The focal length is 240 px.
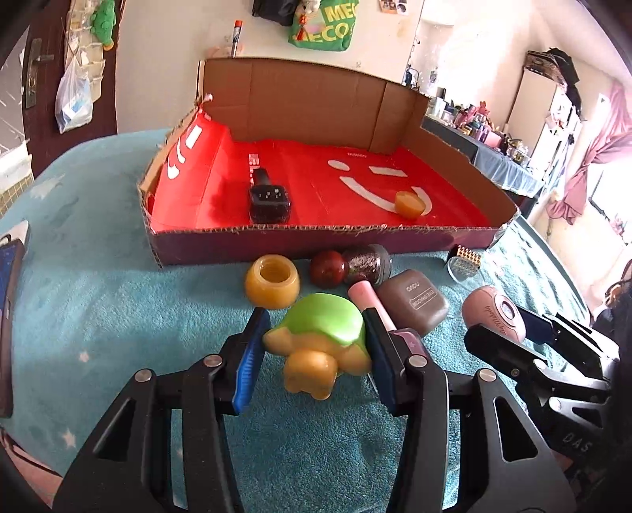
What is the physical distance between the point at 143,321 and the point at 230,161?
0.716 ft

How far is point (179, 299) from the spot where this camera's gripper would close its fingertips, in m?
0.086

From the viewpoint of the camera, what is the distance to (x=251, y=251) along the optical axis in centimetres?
15.8

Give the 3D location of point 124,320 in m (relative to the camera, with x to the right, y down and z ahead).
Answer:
(-0.119, 0.043, 0.115)

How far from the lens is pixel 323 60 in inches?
41.25

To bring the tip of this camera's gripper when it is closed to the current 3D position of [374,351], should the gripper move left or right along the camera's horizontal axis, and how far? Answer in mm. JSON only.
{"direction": "right", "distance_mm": 25}

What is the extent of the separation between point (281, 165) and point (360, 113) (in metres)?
0.180

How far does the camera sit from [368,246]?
17.3 cm

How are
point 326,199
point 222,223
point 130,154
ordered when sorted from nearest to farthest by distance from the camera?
point 222,223 → point 326,199 → point 130,154

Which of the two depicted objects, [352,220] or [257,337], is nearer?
[257,337]

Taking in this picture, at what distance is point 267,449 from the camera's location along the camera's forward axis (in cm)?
8.6

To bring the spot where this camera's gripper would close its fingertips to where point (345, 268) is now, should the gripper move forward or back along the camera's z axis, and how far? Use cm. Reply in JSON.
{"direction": "forward", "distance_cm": 3.3}

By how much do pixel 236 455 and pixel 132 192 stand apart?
26.4 centimetres

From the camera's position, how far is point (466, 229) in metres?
0.191

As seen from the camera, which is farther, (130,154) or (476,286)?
(130,154)

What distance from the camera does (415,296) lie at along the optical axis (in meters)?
0.154

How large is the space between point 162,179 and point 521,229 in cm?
56.0

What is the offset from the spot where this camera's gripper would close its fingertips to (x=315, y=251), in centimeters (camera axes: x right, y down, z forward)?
(0.1, -3.5, 4.1)

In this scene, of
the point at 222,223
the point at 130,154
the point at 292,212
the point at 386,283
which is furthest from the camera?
the point at 130,154

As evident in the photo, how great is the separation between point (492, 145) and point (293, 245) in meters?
1.994

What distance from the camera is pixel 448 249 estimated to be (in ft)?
0.750

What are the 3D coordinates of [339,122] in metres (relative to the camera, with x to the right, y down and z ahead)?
(0.042, -0.210, 0.354)

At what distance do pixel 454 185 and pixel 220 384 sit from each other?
0.360 m

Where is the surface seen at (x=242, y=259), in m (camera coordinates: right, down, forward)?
(-0.049, 0.005, 0.164)

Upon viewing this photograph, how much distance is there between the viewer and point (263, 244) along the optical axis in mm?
153

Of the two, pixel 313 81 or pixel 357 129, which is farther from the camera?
pixel 357 129

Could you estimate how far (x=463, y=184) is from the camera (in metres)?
0.285
